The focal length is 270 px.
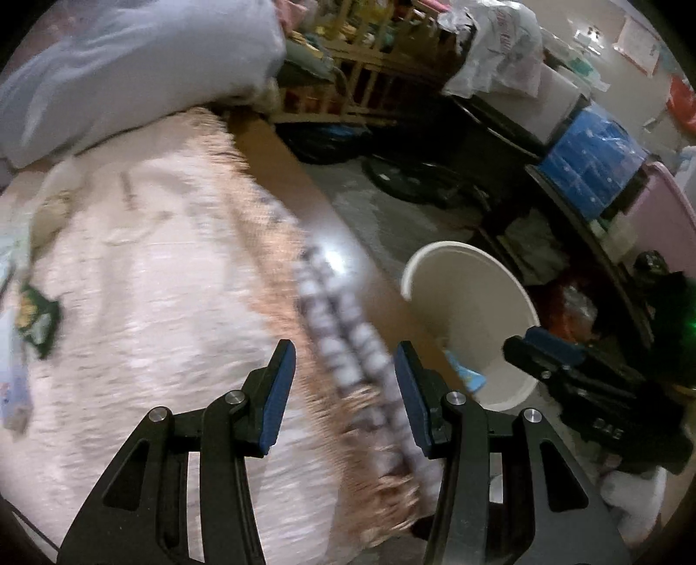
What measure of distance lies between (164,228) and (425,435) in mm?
219

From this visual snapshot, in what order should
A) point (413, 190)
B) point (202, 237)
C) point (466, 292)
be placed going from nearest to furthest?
1. point (202, 237)
2. point (466, 292)
3. point (413, 190)

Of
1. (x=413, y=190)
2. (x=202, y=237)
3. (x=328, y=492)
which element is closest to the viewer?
(x=328, y=492)

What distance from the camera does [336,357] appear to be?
0.144 m

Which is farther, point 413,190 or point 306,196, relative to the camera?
point 413,190

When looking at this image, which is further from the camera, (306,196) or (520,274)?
(520,274)

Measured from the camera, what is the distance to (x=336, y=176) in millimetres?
1037

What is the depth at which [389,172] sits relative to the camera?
1.089 metres

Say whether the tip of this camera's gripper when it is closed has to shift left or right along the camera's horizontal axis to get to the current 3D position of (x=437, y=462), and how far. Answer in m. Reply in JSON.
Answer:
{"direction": "right", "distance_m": 0.054}

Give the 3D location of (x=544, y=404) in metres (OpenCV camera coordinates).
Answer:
(0.705, 0.423, 0.677)

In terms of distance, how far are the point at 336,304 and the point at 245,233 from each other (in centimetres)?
8.2

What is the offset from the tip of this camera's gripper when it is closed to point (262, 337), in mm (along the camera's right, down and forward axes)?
(-46, -5, 14)

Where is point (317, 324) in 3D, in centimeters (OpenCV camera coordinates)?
(-1.5, 2.2, 15.1)

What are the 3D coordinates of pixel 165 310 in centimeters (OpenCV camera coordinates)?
(-11.3, 1.6, 14.1)

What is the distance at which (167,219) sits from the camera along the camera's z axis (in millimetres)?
181

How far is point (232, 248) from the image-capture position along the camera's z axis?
0.593 feet

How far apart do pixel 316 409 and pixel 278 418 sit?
2.16 inches

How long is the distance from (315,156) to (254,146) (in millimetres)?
815

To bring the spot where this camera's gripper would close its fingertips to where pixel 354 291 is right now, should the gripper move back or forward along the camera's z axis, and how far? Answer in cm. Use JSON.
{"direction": "forward", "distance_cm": 6.6}

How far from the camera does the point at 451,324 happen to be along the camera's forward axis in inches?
20.95

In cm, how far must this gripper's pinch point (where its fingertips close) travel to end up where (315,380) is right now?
2.5

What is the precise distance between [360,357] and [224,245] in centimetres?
12.5

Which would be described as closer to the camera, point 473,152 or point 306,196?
point 306,196

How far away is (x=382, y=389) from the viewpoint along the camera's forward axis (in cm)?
14.0

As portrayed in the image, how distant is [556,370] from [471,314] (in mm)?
376

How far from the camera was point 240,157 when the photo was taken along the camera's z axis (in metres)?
0.246

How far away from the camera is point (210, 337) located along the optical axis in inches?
5.49
